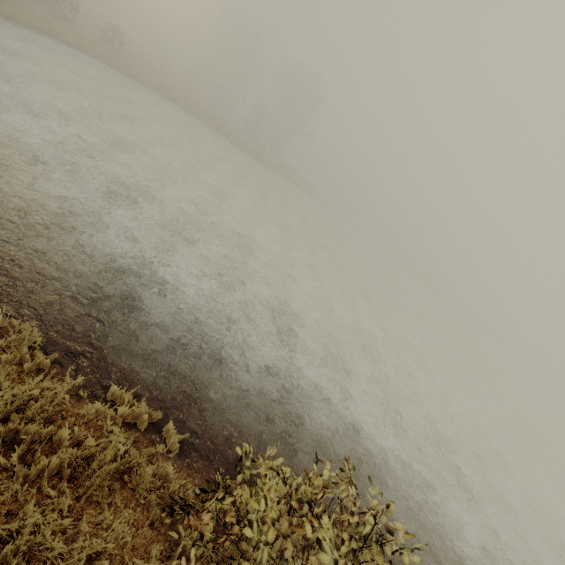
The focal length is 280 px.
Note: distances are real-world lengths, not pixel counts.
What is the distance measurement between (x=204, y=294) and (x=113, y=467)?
5062 mm

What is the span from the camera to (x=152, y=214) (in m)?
10.1

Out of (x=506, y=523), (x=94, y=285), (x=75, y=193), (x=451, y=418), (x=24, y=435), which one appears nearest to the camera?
(x=24, y=435)

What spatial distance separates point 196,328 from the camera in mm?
6926

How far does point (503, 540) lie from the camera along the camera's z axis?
8.11 m

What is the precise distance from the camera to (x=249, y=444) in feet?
17.6

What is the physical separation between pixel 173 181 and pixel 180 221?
4090 mm

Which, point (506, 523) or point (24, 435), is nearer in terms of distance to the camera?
point (24, 435)

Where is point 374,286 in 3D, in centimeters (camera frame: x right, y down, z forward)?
(812, 35, 2488)

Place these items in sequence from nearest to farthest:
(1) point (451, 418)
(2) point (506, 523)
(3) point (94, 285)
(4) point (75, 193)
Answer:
(3) point (94, 285) < (4) point (75, 193) < (2) point (506, 523) < (1) point (451, 418)

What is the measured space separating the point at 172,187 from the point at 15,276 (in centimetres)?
928

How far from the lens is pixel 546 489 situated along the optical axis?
13586mm

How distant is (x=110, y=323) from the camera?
554 cm

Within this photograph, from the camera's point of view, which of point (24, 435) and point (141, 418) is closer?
point (24, 435)

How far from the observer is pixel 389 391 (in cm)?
1096

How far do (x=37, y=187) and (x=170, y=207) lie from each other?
15.1ft

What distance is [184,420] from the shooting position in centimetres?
493

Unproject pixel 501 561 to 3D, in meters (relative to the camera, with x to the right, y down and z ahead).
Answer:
(5.69, 7.25, 7.33)

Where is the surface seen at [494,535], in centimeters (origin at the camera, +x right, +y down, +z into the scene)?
(604, 719, 803)

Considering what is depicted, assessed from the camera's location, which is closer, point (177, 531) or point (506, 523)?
point (177, 531)

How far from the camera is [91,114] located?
45.6 feet
